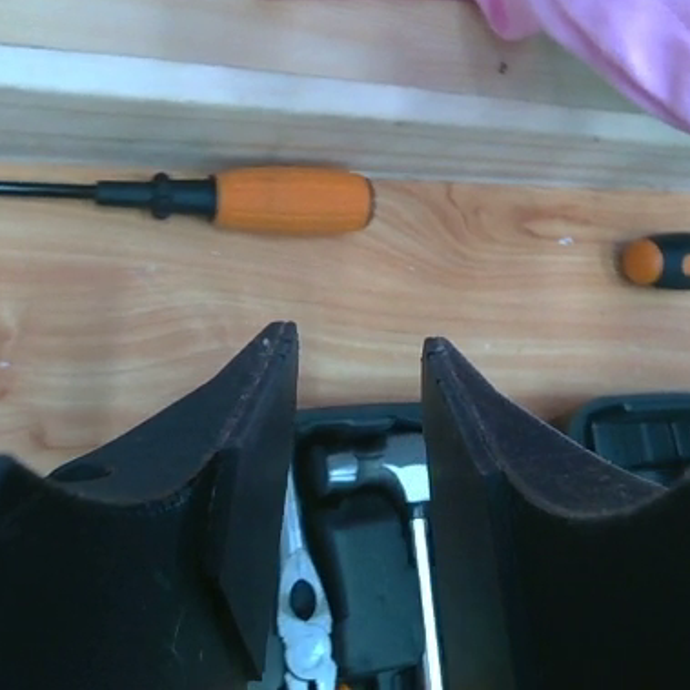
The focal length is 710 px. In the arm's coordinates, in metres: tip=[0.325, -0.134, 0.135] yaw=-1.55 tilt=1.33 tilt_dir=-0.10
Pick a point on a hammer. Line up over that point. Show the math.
Hammer: at (395, 470)
Spot straight below the gripper: (202, 440)
Offset right in the image ≈ 0.065 m
Offset up in the image ≈ -0.007 m
Image right, in the arm's axes = (cos(yaw), sin(yaw)) = (cos(-1.55), sin(-1.55)) = (0.021, -1.000)
Image up, in the arm's axes = (-sin(yaw), cos(yaw)) = (1.000, 0.021)
Move = offset right * image right + offset up * image up = 0.065 * (0.021, -1.000) + (-0.007) * (1.000, 0.021) = (-0.006, -0.065) m
New position = tip + move = (0.325, -0.134) + (-0.006, -0.065) = (0.319, -0.199) m
Distance to move = sqrt((-0.006)^2 + (-0.065)^2) = 0.065 m
Already lined up (within 0.02 m)? 0.065 >= 0.02, so no
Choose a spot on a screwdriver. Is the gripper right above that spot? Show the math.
Screwdriver: at (246, 199)
Spot straight below the gripper: (202, 440)
Offset right in the image ≈ 0.000 m
Offset up in the image ≈ 0.083 m
Image right, in the arm's axes = (cos(yaw), sin(yaw)) = (cos(-1.55), sin(-1.55)) = (0.021, -1.000)
Image up, in the arm's axes = (-sin(yaw), cos(yaw)) = (1.000, 0.021)
Move = offset right * image right + offset up * image up = 0.000 * (0.021, -1.000) + 0.083 * (1.000, 0.021) = (0.083, 0.002) m
New position = tip + move = (0.325, -0.134) + (0.083, 0.002) = (0.408, -0.132) m
Distance to move = sqrt(0.083^2 + 0.002^2) = 0.083 m
Lined up (within 0.02 m)? 0.083 >= 0.02, so no
